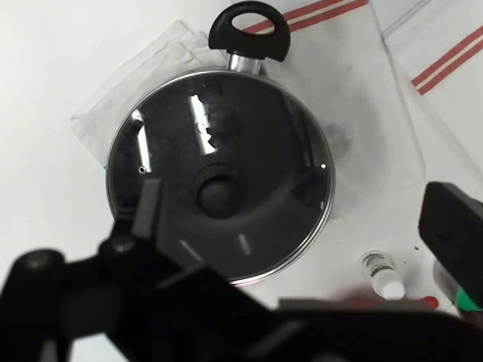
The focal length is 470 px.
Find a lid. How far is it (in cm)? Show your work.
Position in the image: (219, 135)
Edge pixels: (138, 106), (312, 239)
Size in pixels = sqrt((312 - 138)^2 + (239 - 106)^2) = 219 px
Actual size ≈ 24.0 cm
Distance = focal length * actual size / size in pixels = 470 * 24.0 / 219 = 51.5 cm
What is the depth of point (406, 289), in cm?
66.3
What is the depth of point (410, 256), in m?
0.651
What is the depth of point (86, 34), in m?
0.591
